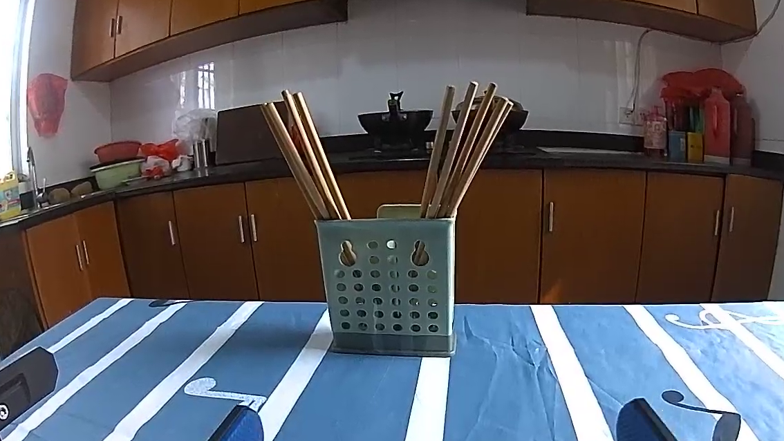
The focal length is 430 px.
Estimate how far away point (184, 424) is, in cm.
30.6
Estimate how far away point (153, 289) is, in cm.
167.7
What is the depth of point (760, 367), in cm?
36.9
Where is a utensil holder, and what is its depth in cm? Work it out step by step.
Location: (390, 288)
Edges: (384, 206), (385, 354)
Size in the image = √((385 − 384)² + (354 − 206)²) = 148 px
Real size ≈ 15.4 cm
Distance from the camera = focal length × real size ÷ size in the image = 430 × 15.4 ÷ 148 = 44.7 cm
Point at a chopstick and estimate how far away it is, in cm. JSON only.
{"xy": [270, 113], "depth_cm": 31.1}
